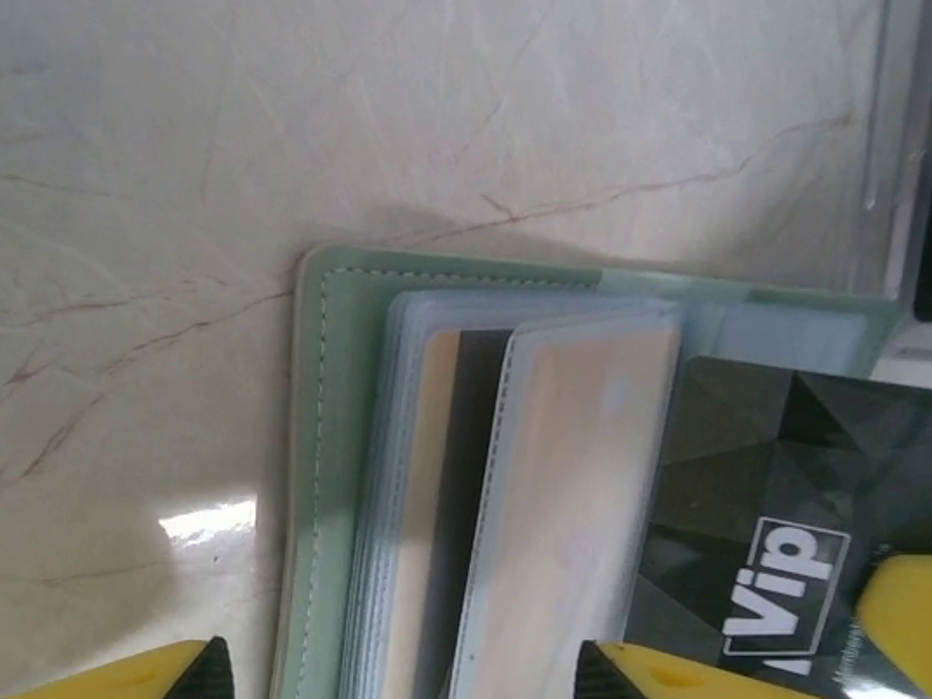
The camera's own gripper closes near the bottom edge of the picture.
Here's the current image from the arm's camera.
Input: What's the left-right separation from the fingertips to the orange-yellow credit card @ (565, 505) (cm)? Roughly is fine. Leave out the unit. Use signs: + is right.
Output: 3
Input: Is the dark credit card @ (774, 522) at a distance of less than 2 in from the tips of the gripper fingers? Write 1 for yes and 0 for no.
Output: 0
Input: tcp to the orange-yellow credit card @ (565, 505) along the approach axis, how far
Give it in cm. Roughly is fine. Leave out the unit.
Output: 3
